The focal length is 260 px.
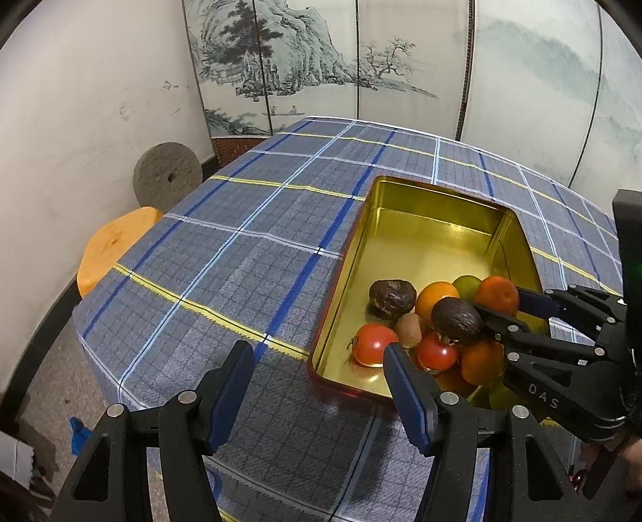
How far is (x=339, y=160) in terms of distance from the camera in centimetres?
41.9

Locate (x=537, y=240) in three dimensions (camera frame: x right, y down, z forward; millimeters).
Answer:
(309, -35, 277)

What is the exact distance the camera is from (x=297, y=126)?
56.5 cm

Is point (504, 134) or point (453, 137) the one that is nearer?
point (504, 134)

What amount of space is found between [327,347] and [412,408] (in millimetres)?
122

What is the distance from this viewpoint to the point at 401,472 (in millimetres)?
125

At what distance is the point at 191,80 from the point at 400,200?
1676 mm

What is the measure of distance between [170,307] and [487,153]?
66.8 cm

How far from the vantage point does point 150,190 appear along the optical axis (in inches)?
46.80

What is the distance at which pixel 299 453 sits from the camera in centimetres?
13.8

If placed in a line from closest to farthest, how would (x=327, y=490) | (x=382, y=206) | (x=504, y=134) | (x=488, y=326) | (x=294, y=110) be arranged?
(x=327, y=490)
(x=488, y=326)
(x=382, y=206)
(x=504, y=134)
(x=294, y=110)

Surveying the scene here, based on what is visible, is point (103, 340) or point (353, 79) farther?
point (353, 79)

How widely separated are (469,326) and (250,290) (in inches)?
7.40

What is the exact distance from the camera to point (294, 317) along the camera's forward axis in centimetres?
21.7

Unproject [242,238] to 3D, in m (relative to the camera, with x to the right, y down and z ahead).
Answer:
(-0.089, -0.026, 0.289)

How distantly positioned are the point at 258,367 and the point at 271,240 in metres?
0.143

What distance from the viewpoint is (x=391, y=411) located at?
0.157 m

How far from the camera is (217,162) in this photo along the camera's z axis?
164.5cm

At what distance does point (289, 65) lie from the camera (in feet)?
3.238

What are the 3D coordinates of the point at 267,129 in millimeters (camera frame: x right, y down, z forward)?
(-292, -743, 1304)

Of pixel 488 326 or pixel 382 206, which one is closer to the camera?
pixel 488 326

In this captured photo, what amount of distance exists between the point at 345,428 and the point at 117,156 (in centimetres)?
155.0

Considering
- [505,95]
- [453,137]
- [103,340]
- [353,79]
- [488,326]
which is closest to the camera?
[488,326]
